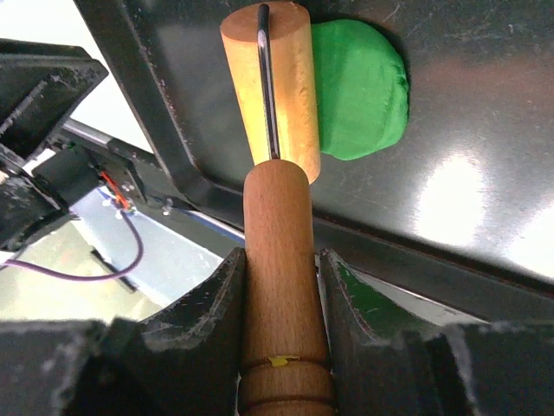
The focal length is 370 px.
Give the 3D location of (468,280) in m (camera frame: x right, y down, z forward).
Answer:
(0.121, 0.045, 0.229)

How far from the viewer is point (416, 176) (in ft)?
0.68

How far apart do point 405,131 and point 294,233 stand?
100 millimetres

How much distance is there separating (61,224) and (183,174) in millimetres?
214

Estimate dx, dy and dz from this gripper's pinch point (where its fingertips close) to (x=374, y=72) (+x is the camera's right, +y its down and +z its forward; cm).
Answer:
(4.3, -8.3, 2.6)

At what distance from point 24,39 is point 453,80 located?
0.41m

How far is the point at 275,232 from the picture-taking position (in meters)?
0.13

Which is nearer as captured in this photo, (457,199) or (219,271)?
(219,271)

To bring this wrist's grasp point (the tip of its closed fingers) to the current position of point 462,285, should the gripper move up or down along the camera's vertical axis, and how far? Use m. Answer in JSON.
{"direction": "down", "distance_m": 0.031}

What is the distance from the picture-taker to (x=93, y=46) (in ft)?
1.02

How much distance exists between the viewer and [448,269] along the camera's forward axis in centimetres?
23.7

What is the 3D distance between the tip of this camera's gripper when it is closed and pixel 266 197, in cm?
2.5

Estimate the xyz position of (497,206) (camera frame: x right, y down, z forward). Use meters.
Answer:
(0.115, -0.001, 0.190)

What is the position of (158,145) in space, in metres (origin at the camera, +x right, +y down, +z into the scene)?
(-0.101, -0.054, 0.321)

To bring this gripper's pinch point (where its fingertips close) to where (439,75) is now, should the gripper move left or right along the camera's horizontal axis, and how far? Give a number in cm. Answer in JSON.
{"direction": "right", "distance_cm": 6.9}

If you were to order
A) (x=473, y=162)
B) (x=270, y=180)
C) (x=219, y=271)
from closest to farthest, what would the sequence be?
(x=219, y=271)
(x=270, y=180)
(x=473, y=162)

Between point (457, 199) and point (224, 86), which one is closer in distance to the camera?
point (457, 199)

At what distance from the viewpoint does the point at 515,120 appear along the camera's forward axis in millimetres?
156

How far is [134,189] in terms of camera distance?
45.9cm

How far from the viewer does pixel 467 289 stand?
8.97 inches

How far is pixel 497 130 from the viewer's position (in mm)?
164

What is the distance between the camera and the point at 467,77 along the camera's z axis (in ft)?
0.51

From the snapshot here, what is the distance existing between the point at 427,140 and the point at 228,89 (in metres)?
0.13

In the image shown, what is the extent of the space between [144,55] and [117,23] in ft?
0.09

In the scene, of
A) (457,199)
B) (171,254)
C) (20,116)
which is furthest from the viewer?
(171,254)

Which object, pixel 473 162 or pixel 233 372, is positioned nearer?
pixel 233 372

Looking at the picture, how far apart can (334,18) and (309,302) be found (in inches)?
5.29
